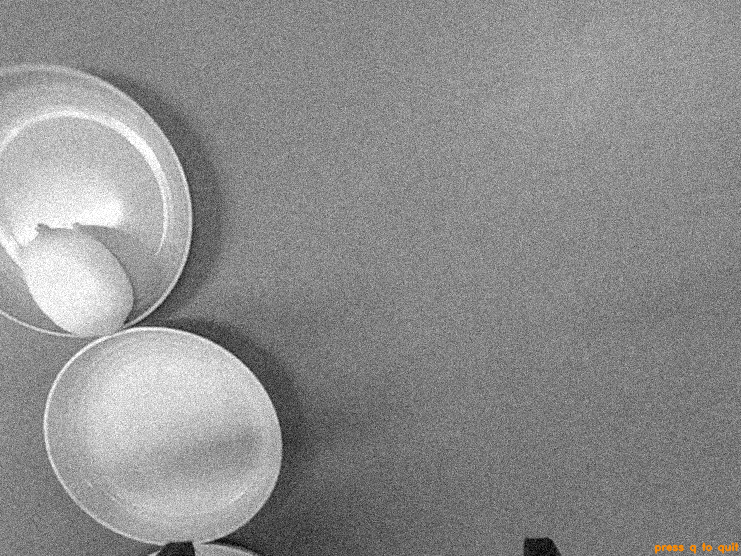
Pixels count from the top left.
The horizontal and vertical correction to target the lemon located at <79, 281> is 22 cm left and 8 cm up.
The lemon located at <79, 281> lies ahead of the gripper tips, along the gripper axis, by 24 cm.
